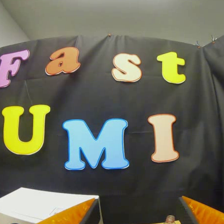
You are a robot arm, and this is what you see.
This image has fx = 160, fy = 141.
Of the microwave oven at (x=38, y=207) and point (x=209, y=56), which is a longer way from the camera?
point (x=209, y=56)

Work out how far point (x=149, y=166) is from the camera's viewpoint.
29.1 inches

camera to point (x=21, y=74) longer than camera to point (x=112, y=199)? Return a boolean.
true

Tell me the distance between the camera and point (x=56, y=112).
32.0 inches

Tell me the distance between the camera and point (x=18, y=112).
31.6 inches

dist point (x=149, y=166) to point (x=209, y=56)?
35.4 inches

